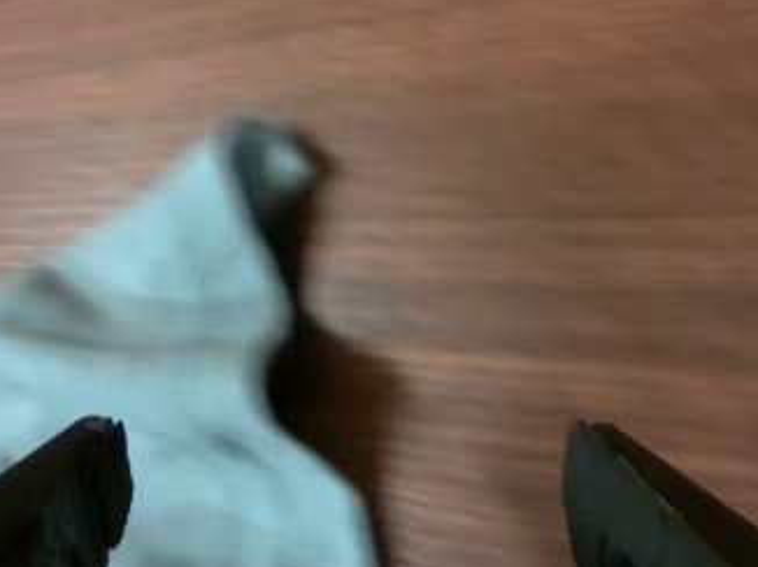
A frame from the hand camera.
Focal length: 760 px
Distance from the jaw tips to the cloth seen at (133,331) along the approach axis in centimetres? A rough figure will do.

7

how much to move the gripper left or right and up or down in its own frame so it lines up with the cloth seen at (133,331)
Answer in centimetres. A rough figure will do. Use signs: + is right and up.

(-5, -3)

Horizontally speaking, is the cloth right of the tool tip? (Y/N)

N

